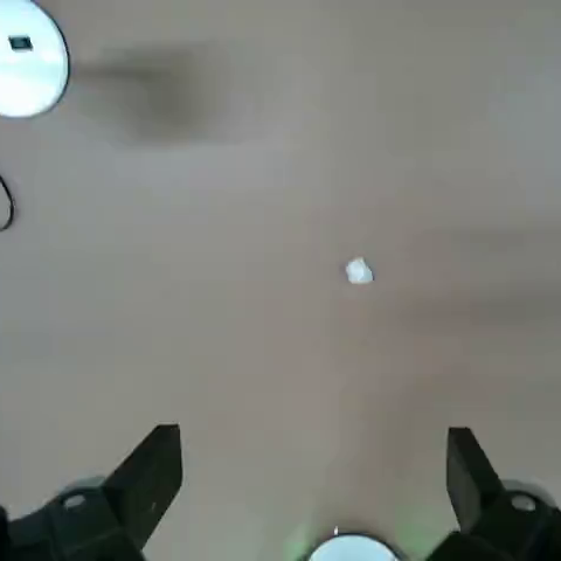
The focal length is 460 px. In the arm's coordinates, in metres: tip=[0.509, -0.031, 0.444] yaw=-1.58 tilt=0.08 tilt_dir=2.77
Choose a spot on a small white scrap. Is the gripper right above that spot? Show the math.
Small white scrap: at (358, 271)
Going straight down, the gripper lands at: (350, 257)
Offset right in the picture: about 0.010 m
Offset up in the picture: about -0.017 m
Picture right, in the arm's axes = (cos(yaw), sin(yaw)) = (cos(-1.58), sin(-1.58)) = (-0.009, -1.000)
Picture up, in the arm's axes = (-sin(yaw), cos(yaw)) = (1.000, -0.009)
Move = offset right * picture right + offset up * picture up = 0.010 * (-0.009, -1.000) + (-0.017) * (1.000, -0.009) = (-0.017, -0.010) m
Goal = tip + move = (0.509, -0.031) + (-0.017, -0.010) = (0.492, -0.041) m
Distance to move = sqrt((-0.017)^2 + (-0.010)^2) = 0.01972 m
Lined up (within 0.02 m)? 0.01972 < 0.02, so yes
